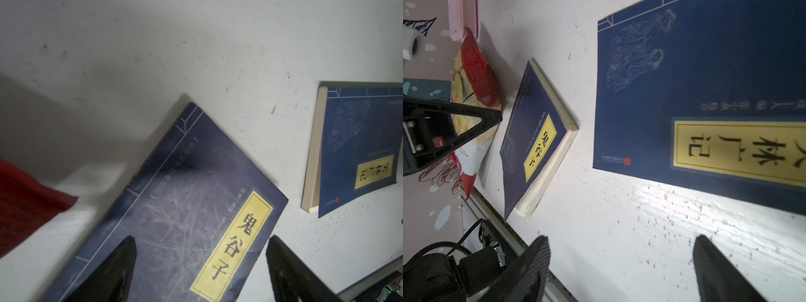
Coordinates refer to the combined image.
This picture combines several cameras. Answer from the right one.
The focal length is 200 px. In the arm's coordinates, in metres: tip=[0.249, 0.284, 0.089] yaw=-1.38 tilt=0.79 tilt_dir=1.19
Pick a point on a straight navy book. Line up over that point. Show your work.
Straight navy book: pixel (754, 79)
Spot straight below the gripper: (688, 197)
Error right in the picture ≈ 0.041 m
Error up in the picture ≈ 0.077 m
Picture right, in the arm's axes = (cos(yaw), sin(yaw)) = (cos(-1.38), sin(-1.38)) = (0.190, -0.982)
Picture up, in the arm's axes = (-sin(yaw), cos(yaw)) = (0.982, 0.190)
Move = error right × picture right + error up × picture up = 0.041 × (0.190, -0.982) + 0.077 × (0.982, 0.190) = (0.083, -0.026) m
Goal = tip + move = (0.249, 0.284) + (0.083, -0.026) = (0.332, 0.258) m
Distance to move = √(0.083² + (-0.026)²) = 0.087 m
Lined up before moving (within 0.02 m)? 0.087 ≥ 0.02, so no
